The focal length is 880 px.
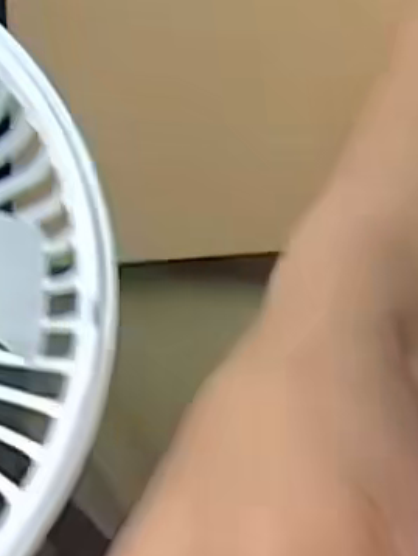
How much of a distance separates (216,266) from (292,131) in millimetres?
99

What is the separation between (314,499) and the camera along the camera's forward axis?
0.13 metres

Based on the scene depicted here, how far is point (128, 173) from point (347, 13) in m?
0.17

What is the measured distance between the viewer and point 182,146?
53.5 centimetres

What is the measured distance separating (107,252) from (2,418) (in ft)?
0.14

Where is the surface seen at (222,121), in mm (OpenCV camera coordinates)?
(8, -94, 522)

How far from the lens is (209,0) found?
18.91 inches

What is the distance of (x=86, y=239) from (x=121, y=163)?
398 millimetres

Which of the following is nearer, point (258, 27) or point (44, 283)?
point (44, 283)

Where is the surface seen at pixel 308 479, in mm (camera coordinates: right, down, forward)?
(15, 29, 131)

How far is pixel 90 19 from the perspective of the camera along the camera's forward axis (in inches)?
19.32

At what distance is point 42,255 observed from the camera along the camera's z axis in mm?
158

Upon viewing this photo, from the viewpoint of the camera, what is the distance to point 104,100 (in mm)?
519

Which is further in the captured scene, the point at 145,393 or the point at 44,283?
the point at 145,393

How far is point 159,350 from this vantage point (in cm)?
47.0

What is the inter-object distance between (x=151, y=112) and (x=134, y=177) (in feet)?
0.16

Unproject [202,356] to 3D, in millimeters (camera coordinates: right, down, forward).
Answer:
(-3, 40, 472)

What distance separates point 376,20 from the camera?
47.0 cm

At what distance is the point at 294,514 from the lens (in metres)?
0.13

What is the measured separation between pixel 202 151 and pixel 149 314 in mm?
118
